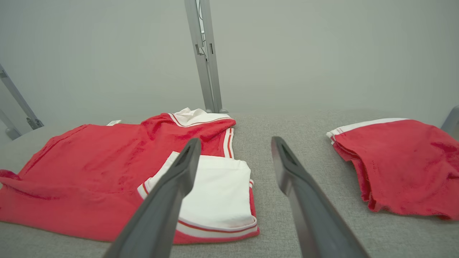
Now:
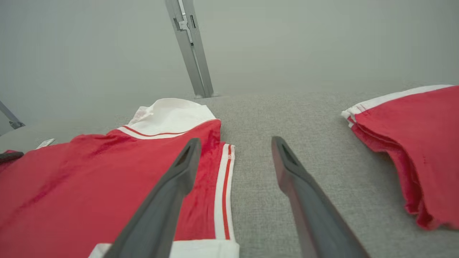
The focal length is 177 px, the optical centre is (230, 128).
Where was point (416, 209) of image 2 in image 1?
[367, 198]
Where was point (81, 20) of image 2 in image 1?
[115, 38]
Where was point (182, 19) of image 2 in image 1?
[202, 45]
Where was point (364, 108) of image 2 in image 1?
[342, 131]
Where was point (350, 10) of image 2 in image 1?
[343, 50]
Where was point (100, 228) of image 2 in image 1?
hidden
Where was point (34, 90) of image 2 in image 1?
[59, 92]
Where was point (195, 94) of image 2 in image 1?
[206, 108]
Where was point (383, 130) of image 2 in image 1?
[351, 146]
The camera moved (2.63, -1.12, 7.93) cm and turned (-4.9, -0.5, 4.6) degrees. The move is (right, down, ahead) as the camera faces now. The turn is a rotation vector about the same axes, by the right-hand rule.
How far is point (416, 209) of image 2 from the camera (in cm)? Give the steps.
Match in image 1: (367, 198)
Lens distortion: too large to triangulate
Depth: about 13.0 cm
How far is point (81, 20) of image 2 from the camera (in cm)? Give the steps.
Match in image 1: (115, 38)
Lens distortion: too large to triangulate
Depth: about 54.9 cm
